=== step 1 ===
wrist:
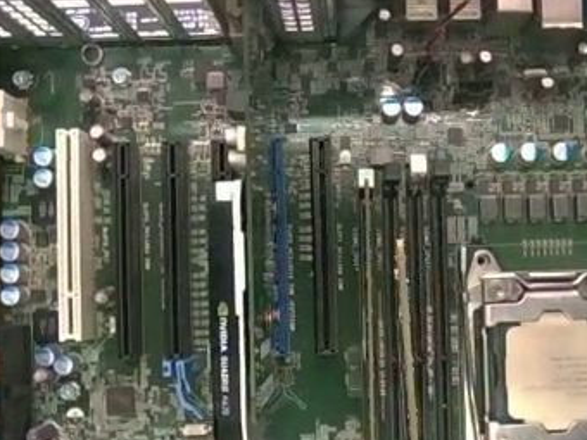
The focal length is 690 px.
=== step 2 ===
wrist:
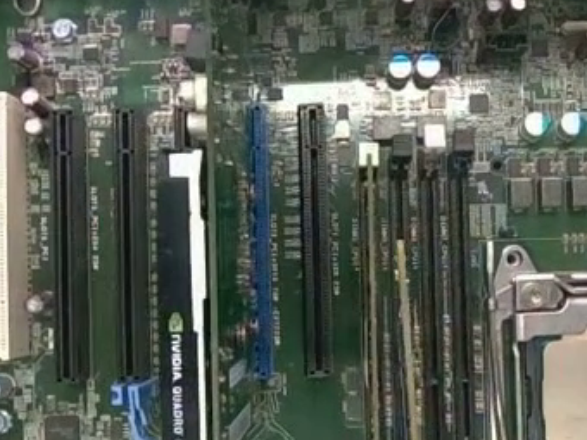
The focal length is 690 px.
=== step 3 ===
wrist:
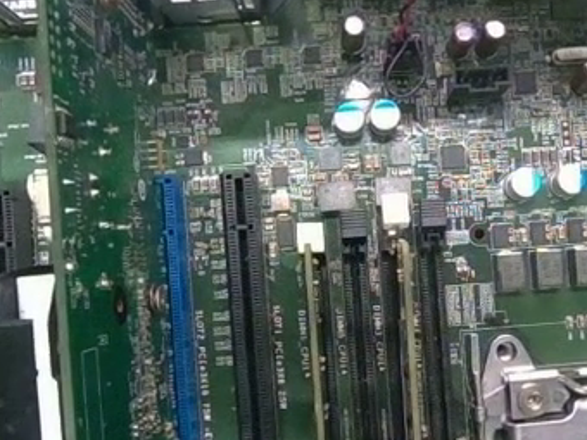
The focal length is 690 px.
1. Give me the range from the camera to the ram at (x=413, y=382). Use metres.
0.159 m
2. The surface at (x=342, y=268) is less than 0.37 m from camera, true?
Yes
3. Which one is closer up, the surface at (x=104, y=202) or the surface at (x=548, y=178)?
The surface at (x=104, y=202)
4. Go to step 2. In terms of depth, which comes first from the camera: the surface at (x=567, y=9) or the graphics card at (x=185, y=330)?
The graphics card at (x=185, y=330)
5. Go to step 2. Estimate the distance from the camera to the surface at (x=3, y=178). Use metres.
0.229 m
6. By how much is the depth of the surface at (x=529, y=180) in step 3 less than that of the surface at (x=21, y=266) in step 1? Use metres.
0.122 m
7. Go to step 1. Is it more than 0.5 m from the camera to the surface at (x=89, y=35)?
No
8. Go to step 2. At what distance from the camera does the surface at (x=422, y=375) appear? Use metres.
0.225 m
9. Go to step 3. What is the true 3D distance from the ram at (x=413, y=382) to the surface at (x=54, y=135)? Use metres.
0.094 m
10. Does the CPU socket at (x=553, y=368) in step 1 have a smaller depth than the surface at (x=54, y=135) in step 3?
No
